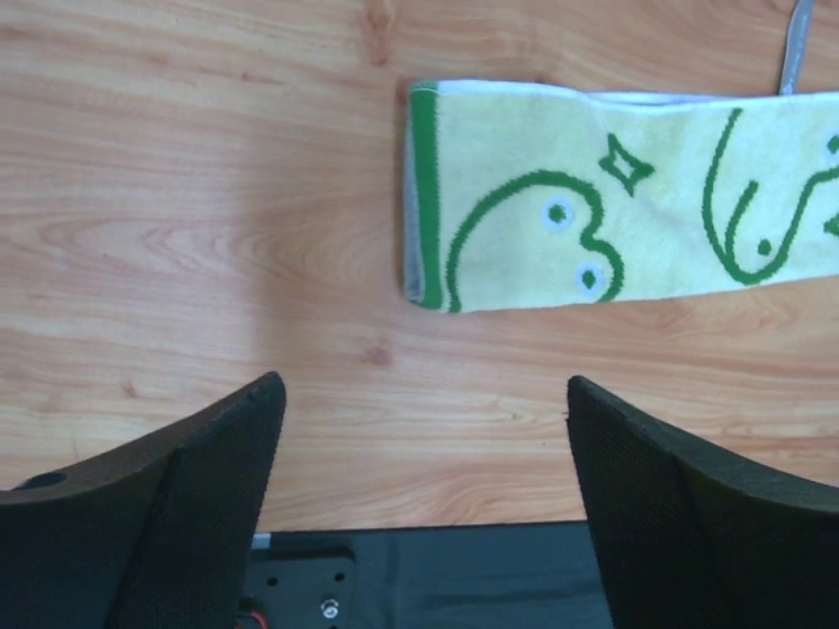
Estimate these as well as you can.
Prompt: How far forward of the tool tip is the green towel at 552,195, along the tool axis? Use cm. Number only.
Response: 15.9

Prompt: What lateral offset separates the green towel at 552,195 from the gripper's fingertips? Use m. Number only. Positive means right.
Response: 0.070

